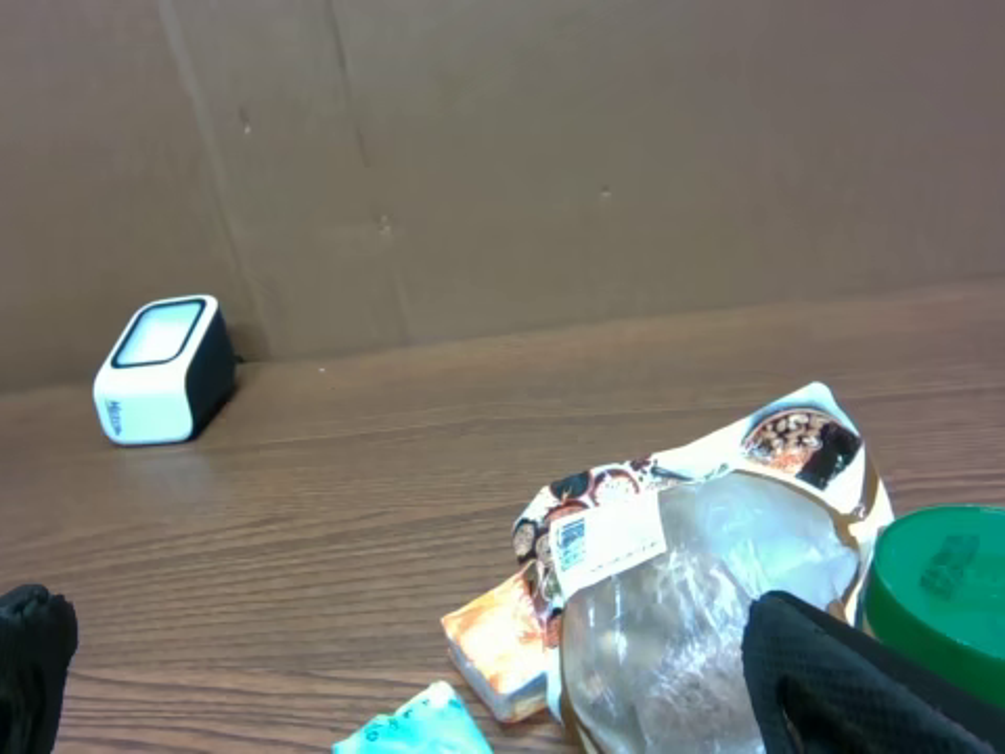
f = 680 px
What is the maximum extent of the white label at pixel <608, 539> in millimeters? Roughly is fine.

approx. 47mm

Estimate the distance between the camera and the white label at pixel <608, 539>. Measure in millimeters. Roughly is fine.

approx. 264mm

